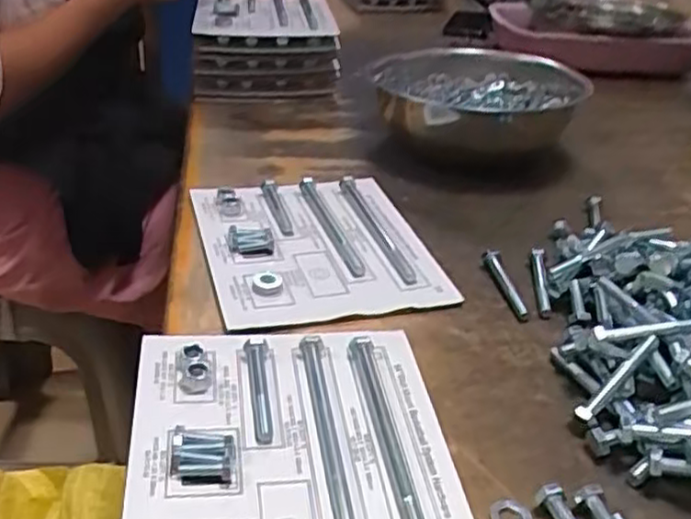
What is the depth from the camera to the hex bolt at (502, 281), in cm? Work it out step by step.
Opposite edges: (486, 250), (522, 321)
Real size parallel to the image plane ≈ 6.5 cm
Size in pixels = √((522 − 486)² + (321 − 250)²) = 80 px
Focal length ≈ 710 px
Depth = focal length × real size ÷ size in pixels = 710 × 6.5 ÷ 80 = 57.7 cm
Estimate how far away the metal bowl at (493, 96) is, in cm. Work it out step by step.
Opposite edges: (376, 94), (592, 94)
Real size parallel to the image plane ≈ 27.0 cm
Size in pixels = 592 − 376 = 216 px
Depth = focal length × real size ÷ size in pixels = 710 × 27.0 ÷ 216 = 88.8 cm
